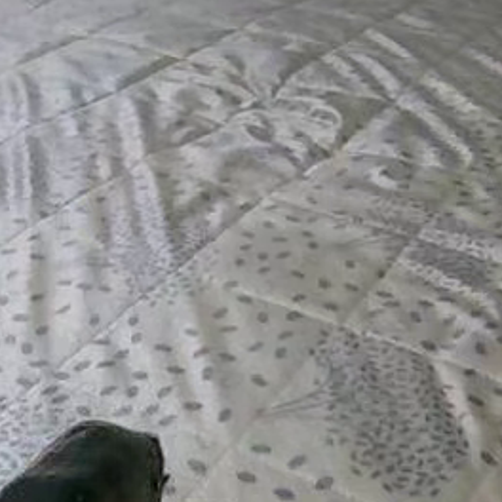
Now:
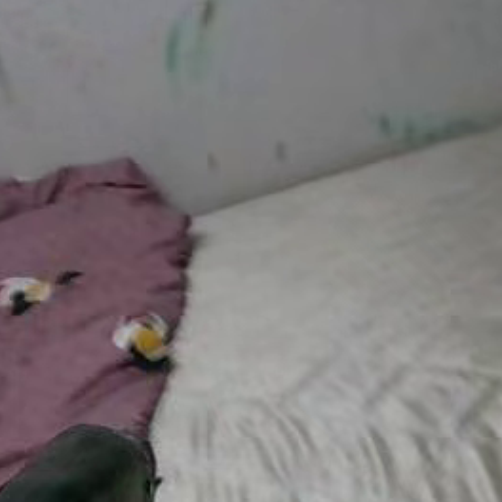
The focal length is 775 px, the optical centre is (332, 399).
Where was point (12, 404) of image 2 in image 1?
out of view
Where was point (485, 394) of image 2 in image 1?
[155, 65]
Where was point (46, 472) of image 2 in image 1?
on the gripper
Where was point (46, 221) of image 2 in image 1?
out of view
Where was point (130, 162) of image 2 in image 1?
out of view
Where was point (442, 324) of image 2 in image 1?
[126, 13]
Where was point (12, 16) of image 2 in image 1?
out of view
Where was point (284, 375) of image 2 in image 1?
out of view
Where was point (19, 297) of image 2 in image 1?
out of view
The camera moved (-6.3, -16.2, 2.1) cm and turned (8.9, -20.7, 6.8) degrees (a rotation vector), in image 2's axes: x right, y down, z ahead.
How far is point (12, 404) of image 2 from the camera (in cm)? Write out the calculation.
Match in image 1: out of view, so can't triangulate
Depth ≈ 83.9 cm
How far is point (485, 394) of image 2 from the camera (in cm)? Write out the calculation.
Match in image 1: (155, 65)
Lens distortion: small
With the camera's turn undone = (155, 65) rotated by (-8.9, 20.7, -6.8) degrees = (412, 212)
Parallax in y = 212 - 394 = -182 px
Pixels from centre = 212 - 399 = -187 px
Depth = (focal length * move down - pixels from centre * move ahead) / parallax = (775 * (-16.2) - (-187) * 2.1) / (-182) = (-12555 - (-392.7)) / (-182) = -12162.3 / (-182) = 66.8 cm
